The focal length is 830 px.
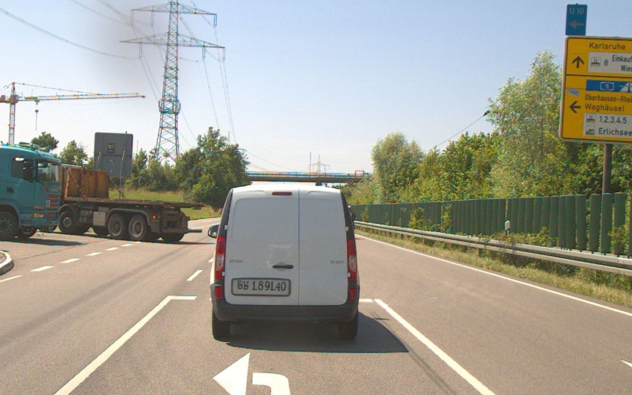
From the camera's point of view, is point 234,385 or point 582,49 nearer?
point 234,385

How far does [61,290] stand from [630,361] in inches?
399

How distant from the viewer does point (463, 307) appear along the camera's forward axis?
13.4m

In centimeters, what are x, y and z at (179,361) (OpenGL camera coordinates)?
(-138, -157, -833)

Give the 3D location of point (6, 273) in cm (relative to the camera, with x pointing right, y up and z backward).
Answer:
(-690, -162, -1835)

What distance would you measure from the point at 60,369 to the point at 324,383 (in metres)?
2.50

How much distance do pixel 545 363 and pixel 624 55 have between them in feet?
47.5

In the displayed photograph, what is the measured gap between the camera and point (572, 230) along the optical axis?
19.7 meters

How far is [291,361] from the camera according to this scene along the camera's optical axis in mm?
8517

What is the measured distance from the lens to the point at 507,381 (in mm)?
7656

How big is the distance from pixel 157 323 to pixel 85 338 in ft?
5.05

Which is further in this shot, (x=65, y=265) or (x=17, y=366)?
(x=65, y=265)

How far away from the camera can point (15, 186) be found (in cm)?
3060

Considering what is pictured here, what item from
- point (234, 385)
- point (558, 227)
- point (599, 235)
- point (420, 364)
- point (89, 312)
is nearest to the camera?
point (234, 385)

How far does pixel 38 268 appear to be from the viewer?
65.2 ft

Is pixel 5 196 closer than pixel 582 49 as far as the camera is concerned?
No

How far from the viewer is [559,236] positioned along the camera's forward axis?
20.6 metres

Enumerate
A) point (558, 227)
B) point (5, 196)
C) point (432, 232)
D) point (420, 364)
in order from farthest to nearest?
1. point (432, 232)
2. point (5, 196)
3. point (558, 227)
4. point (420, 364)

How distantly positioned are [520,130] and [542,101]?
142cm

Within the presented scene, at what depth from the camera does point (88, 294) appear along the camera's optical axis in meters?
14.4

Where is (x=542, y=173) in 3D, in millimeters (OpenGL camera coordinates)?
(8059, 823, -29941)

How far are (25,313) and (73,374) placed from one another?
15.1 feet

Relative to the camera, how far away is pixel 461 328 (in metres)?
11.0
